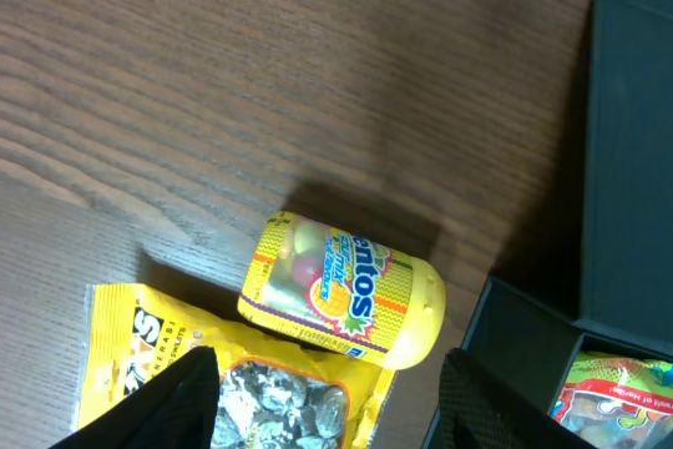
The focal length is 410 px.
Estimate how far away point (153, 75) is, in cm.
21.8
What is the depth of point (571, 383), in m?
0.224
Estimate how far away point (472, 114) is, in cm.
22.6
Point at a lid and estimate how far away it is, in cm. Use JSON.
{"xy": [651, 301], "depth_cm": 16.5}
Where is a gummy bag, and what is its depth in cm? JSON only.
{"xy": [302, 398], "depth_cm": 21.3}
